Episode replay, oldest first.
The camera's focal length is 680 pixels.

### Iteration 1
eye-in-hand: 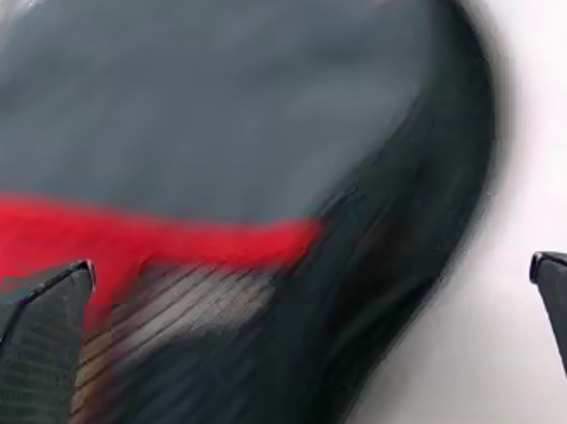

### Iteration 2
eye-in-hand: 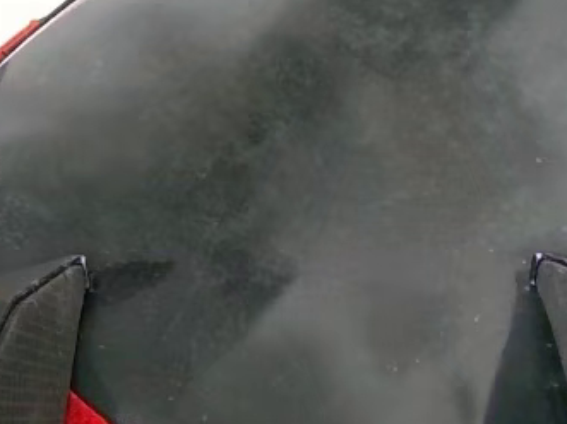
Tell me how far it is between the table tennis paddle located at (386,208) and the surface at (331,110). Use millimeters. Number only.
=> 22
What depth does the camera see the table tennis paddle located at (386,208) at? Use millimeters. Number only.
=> 116
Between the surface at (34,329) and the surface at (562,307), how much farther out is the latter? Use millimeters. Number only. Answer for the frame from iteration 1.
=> 22
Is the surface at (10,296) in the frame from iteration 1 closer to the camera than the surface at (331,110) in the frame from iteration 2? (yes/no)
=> yes
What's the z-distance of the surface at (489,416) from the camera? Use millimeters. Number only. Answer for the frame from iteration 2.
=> 98
